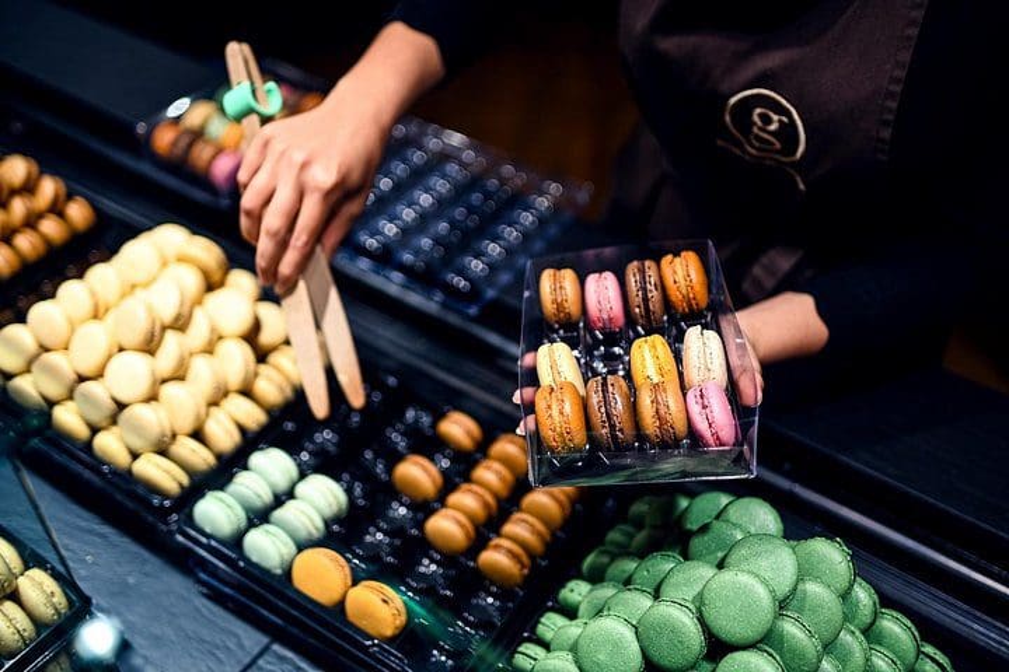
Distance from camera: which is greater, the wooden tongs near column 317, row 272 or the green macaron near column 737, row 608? The wooden tongs
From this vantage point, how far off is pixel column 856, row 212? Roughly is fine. Approx. 100cm
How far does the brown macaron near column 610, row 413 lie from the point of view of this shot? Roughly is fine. Approx. 84cm
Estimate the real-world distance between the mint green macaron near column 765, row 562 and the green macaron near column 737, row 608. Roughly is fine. Approx. 4cm
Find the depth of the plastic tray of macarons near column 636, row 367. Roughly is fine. Approx. 87cm
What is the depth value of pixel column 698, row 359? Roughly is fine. Approx. 87cm
